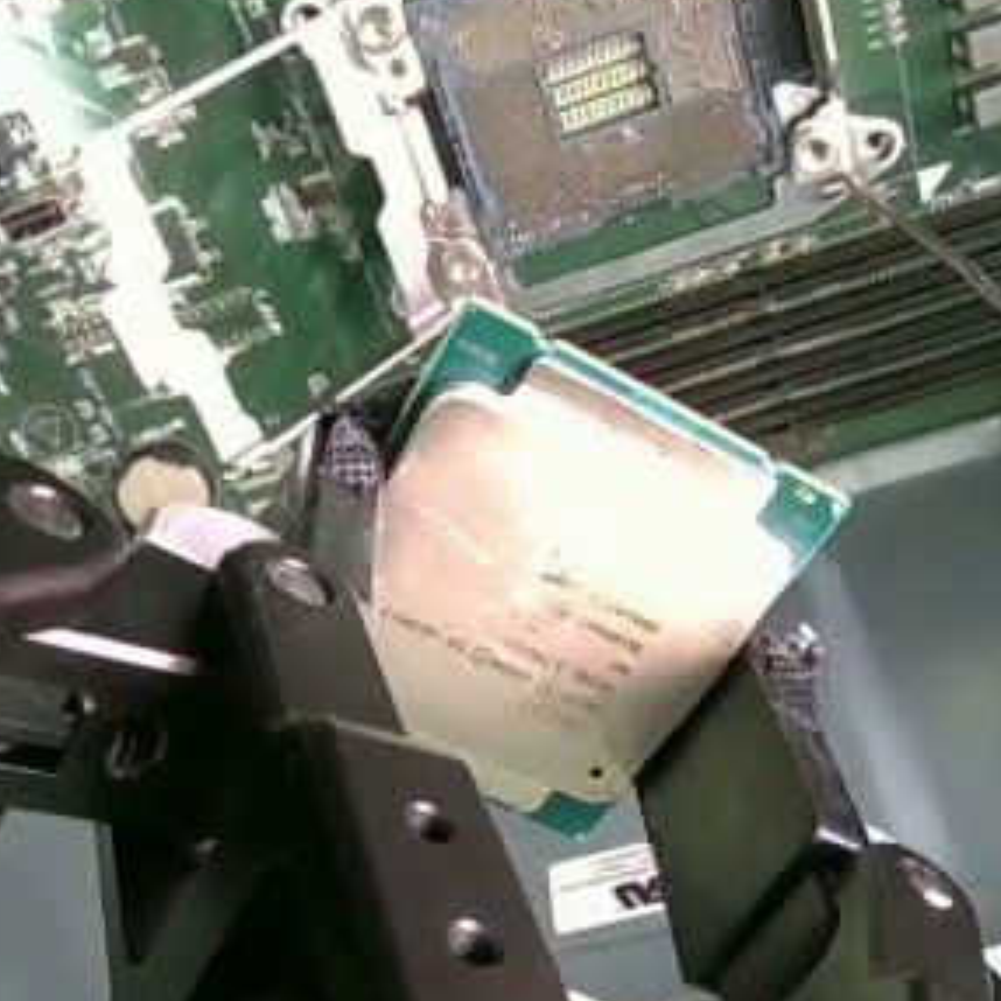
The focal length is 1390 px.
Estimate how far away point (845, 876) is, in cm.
12.7
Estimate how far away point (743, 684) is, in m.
0.150
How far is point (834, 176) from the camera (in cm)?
26.3
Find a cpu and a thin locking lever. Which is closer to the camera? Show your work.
Cpu: at (579, 579), depth ~ 14.7 cm
Thin locking lever: at (971, 274), depth ~ 27.0 cm
Compare the depths: 14.7 < 27.0
Closer: cpu
